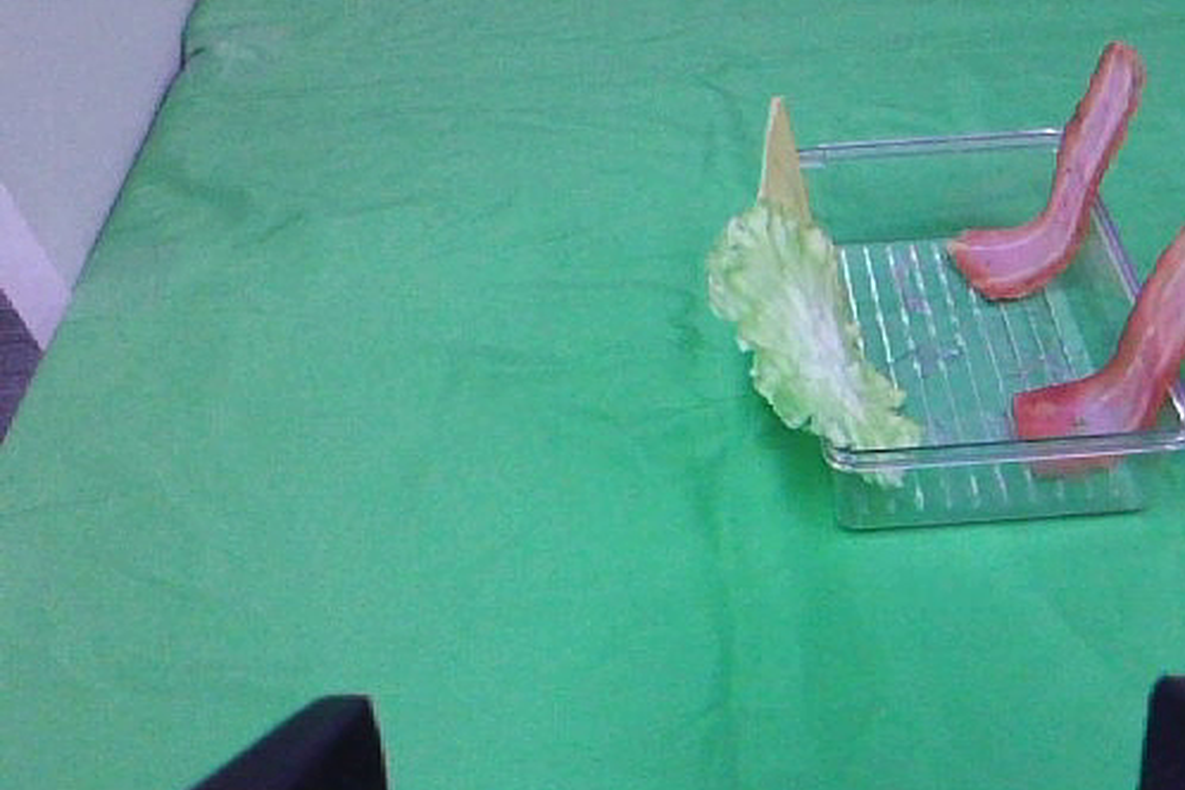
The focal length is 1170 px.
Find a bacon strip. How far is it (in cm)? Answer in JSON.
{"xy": [1007, 262], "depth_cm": 53.9}
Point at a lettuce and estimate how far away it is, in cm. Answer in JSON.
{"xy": [774, 274], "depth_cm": 43.8}
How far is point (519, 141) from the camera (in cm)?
62.5
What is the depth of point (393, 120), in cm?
63.9
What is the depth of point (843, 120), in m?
0.63
